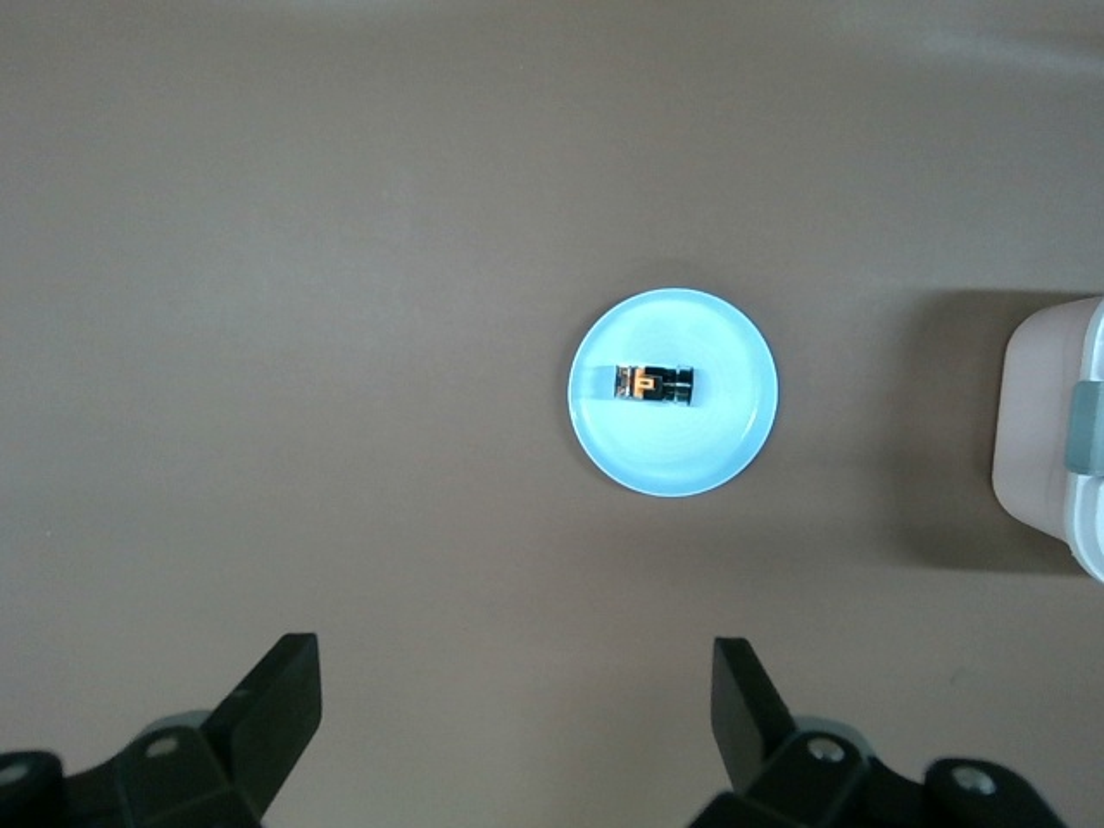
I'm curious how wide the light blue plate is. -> ~18.5 cm
